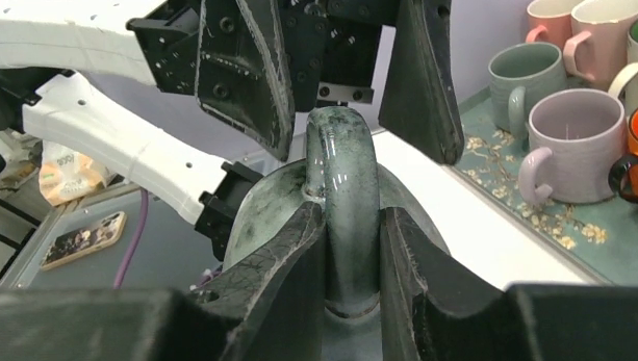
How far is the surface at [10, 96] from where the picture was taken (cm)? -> It's about 43.7cm away.
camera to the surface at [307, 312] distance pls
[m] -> I'd say 0.098m.
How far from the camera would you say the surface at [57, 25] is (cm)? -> The camera is 36.1cm from the surface at [57, 25].
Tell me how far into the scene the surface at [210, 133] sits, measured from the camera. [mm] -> Around 787mm.
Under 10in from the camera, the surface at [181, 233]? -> No
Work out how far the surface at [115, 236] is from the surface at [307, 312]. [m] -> Somewhere around 0.768m.
